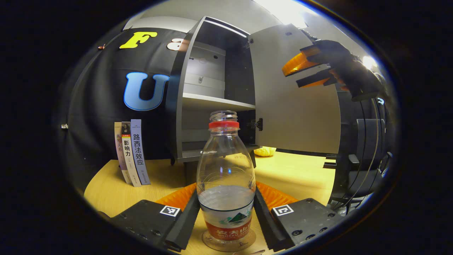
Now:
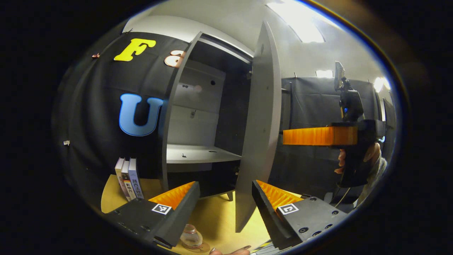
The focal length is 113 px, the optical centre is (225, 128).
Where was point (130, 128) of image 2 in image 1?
[135, 103]
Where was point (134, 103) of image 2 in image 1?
[140, 80]
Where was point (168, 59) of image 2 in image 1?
[170, 45]
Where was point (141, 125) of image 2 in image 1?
[146, 99]
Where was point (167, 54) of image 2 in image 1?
[169, 41]
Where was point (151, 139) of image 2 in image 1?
[158, 113]
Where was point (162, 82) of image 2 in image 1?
[167, 62]
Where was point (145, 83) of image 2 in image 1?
[150, 63]
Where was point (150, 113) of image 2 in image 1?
[156, 87]
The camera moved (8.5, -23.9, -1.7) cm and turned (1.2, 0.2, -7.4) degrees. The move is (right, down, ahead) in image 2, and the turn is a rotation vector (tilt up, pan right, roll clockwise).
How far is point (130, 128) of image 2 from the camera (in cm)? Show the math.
In image 1: (135, 103)
Lens distortion: too large to triangulate
Depth ≈ 54.5 cm
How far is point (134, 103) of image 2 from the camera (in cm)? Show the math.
In image 1: (140, 80)
Lens distortion: too large to triangulate
Depth ≈ 55.2 cm
